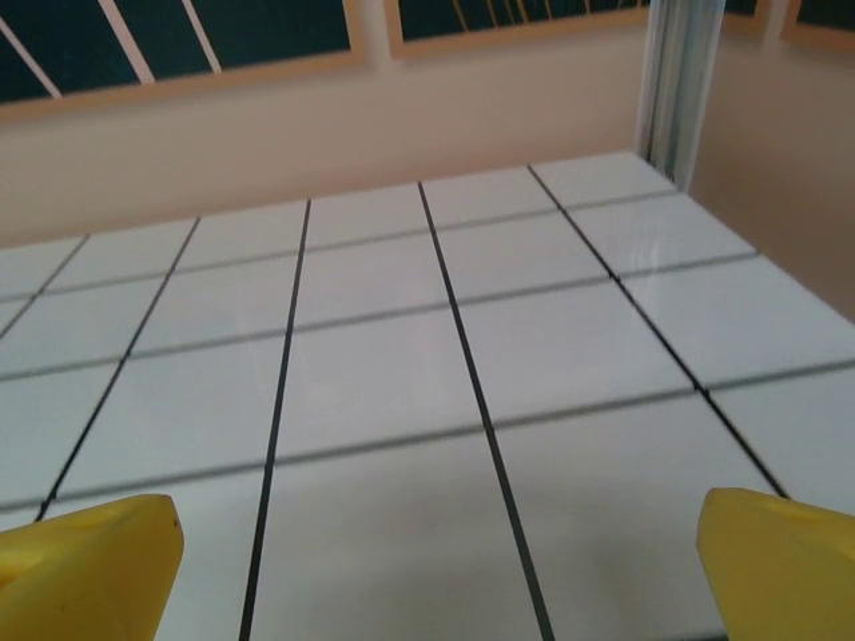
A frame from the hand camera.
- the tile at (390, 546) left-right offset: 1.6 centimeters left.
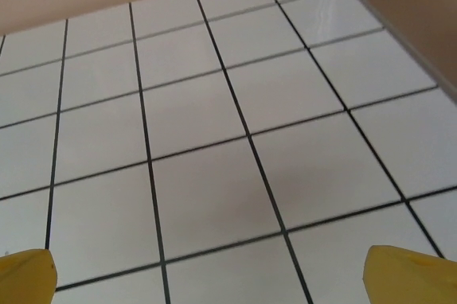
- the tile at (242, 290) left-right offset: 2.7 centimeters right.
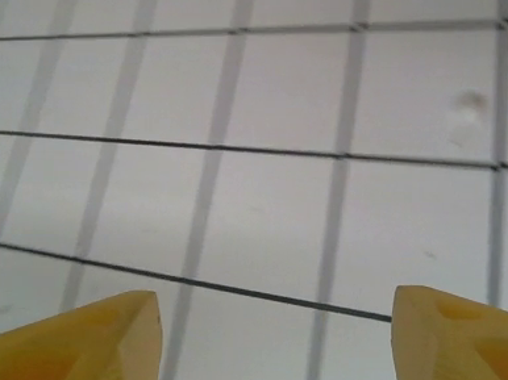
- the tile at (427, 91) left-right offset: 10.8 centimeters right.
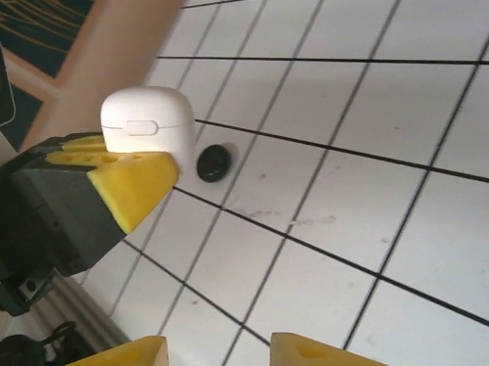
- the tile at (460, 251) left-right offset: 18.5 centimeters right.
